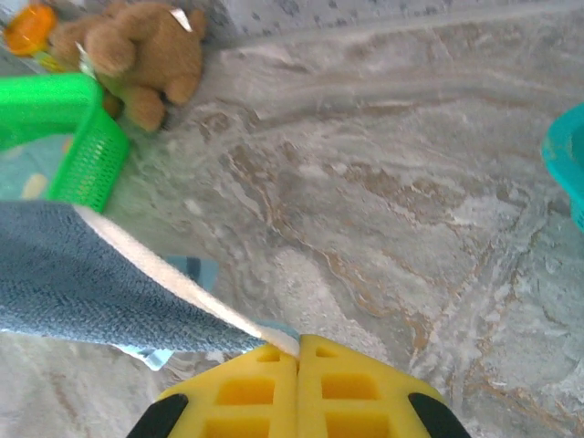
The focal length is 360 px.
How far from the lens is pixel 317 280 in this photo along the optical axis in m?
0.353

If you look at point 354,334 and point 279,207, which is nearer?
point 354,334

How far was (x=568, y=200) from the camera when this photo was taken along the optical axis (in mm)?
300

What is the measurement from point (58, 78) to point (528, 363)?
0.606 metres

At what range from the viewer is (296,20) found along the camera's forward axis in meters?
0.498

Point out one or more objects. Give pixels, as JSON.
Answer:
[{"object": "white-edged towel", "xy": [83, 284]}]

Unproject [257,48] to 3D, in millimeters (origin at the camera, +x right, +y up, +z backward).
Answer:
(-51, 245, -508)

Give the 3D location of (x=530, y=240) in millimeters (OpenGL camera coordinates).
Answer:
(201, -18, -299)

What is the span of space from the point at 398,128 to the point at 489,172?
10.3 cm

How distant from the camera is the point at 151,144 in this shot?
20.20 inches

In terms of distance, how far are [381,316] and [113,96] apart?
1.550ft

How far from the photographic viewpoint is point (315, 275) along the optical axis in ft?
1.167

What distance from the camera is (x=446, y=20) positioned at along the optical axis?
412 mm

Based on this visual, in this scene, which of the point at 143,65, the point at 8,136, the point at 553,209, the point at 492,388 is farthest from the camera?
the point at 8,136

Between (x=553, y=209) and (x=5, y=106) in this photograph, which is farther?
(x=5, y=106)

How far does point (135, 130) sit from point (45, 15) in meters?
0.239

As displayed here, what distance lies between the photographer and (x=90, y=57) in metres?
0.426

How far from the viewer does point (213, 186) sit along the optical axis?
0.444 metres
